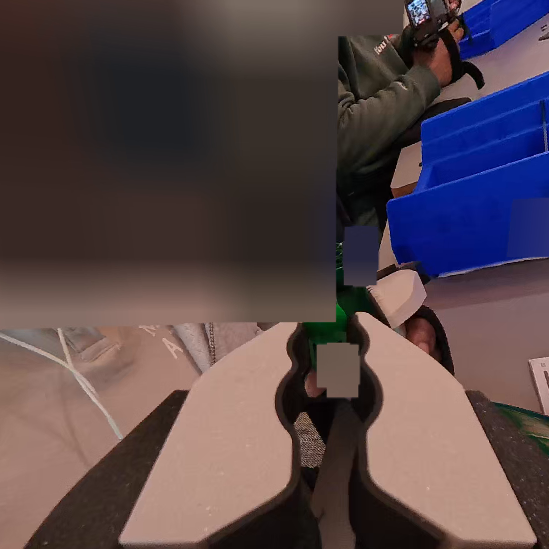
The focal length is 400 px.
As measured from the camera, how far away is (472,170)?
0.530 m

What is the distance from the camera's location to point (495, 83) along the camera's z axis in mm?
922

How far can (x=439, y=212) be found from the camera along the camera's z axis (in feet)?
1.237

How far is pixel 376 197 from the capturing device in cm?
100.4

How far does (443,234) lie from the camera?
39.1cm

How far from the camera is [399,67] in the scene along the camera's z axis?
107.0 cm

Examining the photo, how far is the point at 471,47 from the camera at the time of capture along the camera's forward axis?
4.115 feet

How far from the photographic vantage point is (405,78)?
97.2cm

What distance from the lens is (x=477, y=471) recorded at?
6.3 cm
